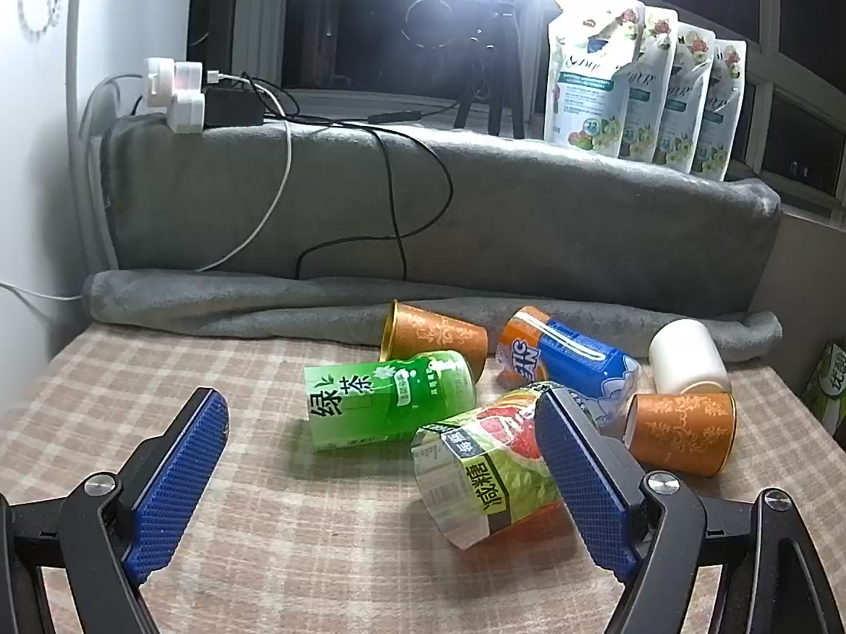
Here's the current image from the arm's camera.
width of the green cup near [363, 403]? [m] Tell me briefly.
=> Width-wise, the green cup near [363, 403] comes in at 0.055 meters.
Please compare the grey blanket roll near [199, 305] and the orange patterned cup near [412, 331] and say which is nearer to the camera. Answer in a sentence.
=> For the grey blanket roll near [199, 305] versus the orange patterned cup near [412, 331], closer to the camera is the orange patterned cup.
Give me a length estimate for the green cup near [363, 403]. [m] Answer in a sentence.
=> The estimate for the length of the green cup near [363, 403] is 0.114 meters.
